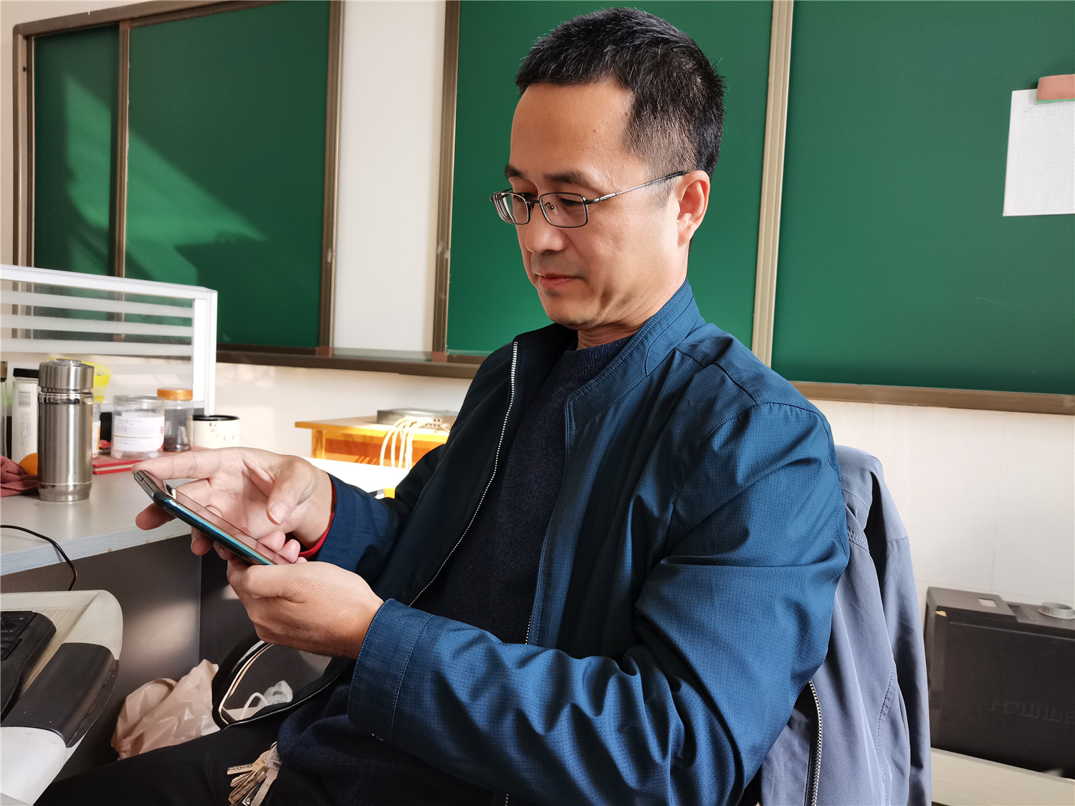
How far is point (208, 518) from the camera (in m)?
0.620
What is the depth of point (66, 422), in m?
1.168
